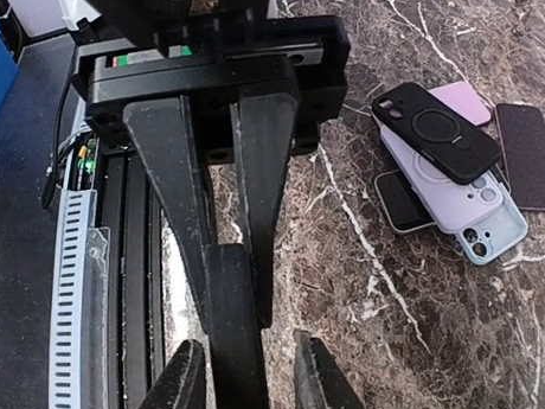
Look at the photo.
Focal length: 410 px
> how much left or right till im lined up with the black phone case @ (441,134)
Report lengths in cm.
right by 19.9 cm
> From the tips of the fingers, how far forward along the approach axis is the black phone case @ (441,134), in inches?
11.9 in
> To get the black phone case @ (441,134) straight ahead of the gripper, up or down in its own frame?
down
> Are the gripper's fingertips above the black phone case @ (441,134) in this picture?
no
